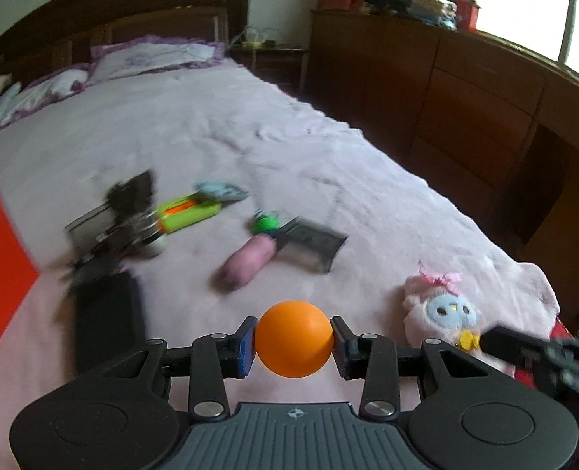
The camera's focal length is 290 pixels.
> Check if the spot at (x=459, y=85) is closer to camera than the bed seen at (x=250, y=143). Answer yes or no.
no
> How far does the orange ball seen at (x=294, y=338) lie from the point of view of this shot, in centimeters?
12.1cm.
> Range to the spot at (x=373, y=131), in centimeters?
I'd estimate 146.5cm.
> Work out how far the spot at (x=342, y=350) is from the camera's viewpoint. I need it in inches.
The camera is 4.2in from the spot at (x=342, y=350).
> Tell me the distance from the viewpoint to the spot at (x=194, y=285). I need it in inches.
9.7in or so.
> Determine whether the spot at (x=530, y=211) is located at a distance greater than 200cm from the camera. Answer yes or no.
no
